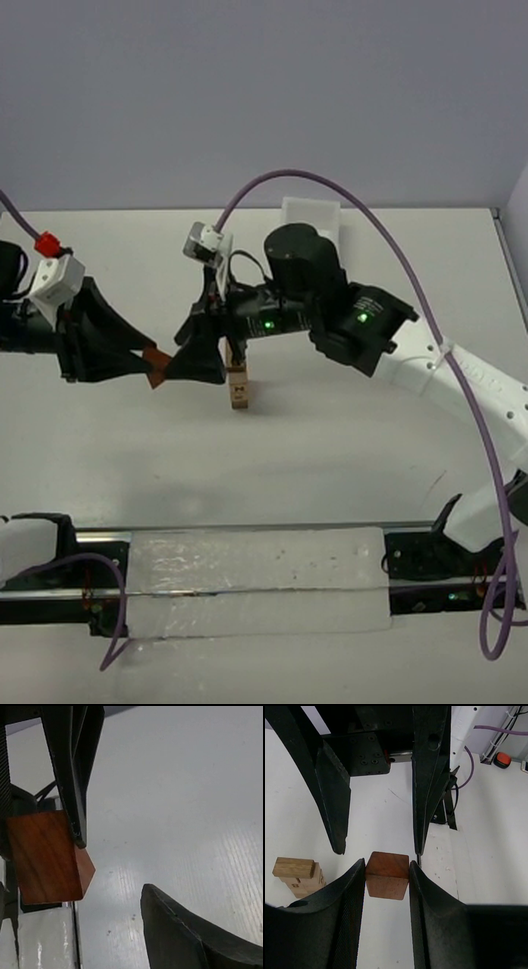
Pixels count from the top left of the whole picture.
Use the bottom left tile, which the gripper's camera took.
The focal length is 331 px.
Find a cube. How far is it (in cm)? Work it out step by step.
Pixel: (47, 857)
Edges: (43, 812), (61, 902)
Apparent size = sqrt((61 - 43)^2 + (902 - 812)^2) = 92 px
Actual size: about 4.1 cm
Depth = focal length * actual size / apparent size = 331 * 4.1 / 92 = 14.8 cm
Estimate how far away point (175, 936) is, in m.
0.090
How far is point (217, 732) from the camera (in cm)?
53.3
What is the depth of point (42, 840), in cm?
14.4
